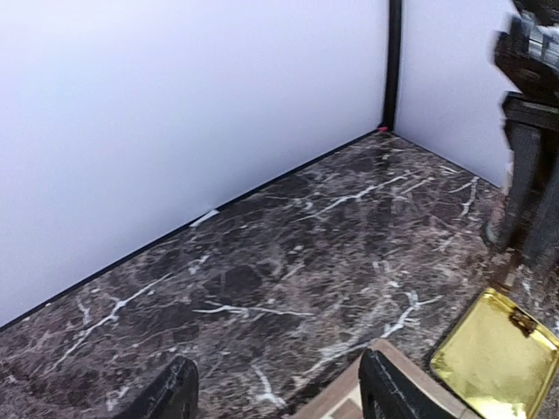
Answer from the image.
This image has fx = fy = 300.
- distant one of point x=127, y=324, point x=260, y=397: Point x=127, y=324.
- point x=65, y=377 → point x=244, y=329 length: 29.2cm.
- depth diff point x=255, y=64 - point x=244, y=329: 11.3cm.
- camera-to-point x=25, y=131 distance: 32.1cm.
